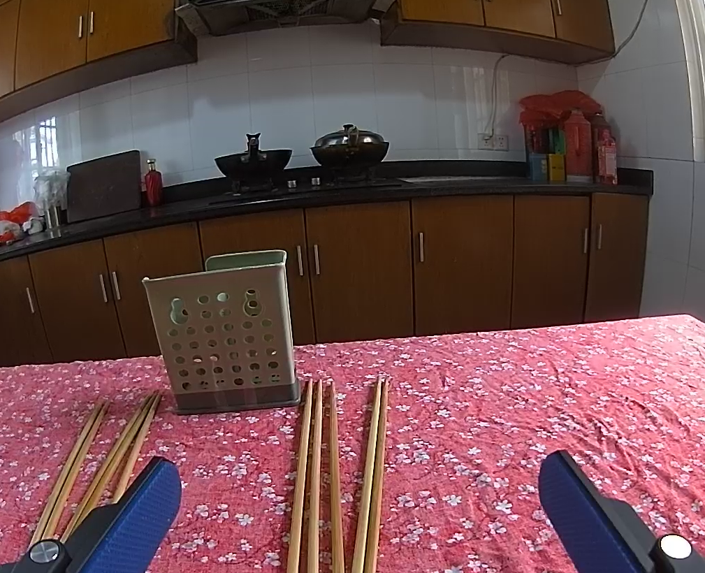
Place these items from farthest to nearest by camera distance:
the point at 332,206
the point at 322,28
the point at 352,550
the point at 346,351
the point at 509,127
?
the point at 509,127, the point at 322,28, the point at 332,206, the point at 346,351, the point at 352,550

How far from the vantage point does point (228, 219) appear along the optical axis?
1.471 metres

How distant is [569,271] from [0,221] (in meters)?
2.757

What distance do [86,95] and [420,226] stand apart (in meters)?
1.809

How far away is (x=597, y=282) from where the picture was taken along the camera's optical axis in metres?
1.719

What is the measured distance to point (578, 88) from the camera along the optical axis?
204.9 centimetres

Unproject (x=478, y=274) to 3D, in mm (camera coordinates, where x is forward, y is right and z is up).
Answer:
(1641, 490, 54)

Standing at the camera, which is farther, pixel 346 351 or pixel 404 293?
pixel 404 293

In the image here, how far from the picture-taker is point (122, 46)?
1.411m

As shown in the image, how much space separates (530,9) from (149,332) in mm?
2166

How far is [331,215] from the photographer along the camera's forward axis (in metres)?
1.519

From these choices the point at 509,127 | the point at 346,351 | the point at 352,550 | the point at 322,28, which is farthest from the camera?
the point at 509,127

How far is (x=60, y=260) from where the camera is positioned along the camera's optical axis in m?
1.400

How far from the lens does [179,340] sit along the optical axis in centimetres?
38.5

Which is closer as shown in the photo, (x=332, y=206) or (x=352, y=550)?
(x=352, y=550)

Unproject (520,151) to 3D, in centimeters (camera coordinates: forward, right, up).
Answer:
(211.9, 89.1, 74.0)

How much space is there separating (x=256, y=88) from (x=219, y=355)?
72.39 inches

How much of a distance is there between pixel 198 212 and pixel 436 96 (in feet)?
4.281

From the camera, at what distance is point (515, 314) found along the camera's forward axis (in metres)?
1.710

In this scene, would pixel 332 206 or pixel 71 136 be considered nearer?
pixel 332 206

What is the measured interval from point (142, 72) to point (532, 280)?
204.6cm

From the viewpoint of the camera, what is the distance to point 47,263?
1.393 meters

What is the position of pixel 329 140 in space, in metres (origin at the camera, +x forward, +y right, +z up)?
(1.682, -0.094, 0.592)
